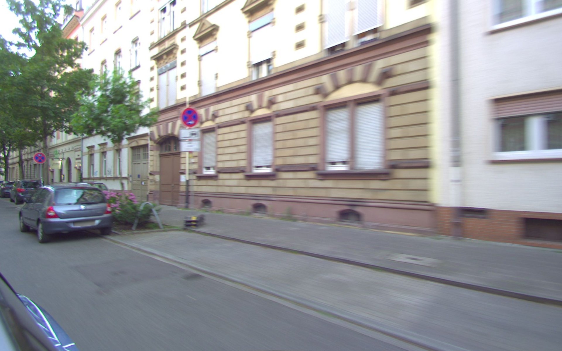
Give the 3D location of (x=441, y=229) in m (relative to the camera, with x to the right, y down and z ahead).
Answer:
(3.92, 1.27, 6.95)

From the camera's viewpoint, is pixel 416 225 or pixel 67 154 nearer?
pixel 416 225

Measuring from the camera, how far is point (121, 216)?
28.3 ft

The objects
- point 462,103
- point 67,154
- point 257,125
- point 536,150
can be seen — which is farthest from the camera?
point 67,154

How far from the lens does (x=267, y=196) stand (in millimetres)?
10614

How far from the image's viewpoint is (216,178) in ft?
41.4

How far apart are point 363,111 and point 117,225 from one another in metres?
8.73

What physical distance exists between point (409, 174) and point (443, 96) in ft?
6.41

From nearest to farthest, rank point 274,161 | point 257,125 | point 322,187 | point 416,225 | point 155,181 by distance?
point 416,225, point 322,187, point 274,161, point 257,125, point 155,181

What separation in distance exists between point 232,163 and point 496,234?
28.9ft

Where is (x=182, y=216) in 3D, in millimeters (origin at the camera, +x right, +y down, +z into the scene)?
(-3613, 1586, 11243)

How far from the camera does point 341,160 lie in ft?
29.3

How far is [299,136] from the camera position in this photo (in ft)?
31.8

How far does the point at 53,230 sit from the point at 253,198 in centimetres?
606

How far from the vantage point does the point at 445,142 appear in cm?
690

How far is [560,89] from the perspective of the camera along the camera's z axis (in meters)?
5.72

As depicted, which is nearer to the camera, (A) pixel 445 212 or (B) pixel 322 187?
(A) pixel 445 212

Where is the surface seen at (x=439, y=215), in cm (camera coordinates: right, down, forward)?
(391, 96, 702)

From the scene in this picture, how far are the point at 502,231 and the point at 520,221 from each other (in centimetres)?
38

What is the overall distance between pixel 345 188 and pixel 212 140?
22.6 feet

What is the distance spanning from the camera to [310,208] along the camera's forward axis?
931 centimetres

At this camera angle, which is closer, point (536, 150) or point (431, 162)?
point (536, 150)

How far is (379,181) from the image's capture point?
7.91 metres
